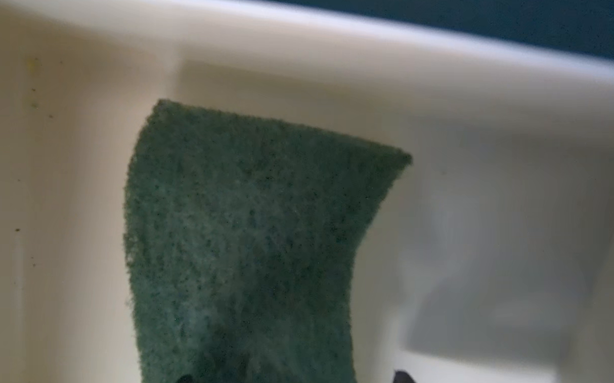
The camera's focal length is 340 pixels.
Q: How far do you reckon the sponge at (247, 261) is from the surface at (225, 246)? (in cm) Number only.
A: 0.7
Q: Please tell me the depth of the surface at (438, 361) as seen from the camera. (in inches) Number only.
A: 4.8
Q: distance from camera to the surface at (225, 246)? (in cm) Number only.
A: 9.4
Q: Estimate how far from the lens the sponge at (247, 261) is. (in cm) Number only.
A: 9.4
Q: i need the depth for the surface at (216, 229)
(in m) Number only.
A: 0.094
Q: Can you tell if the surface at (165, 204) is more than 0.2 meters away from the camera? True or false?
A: False
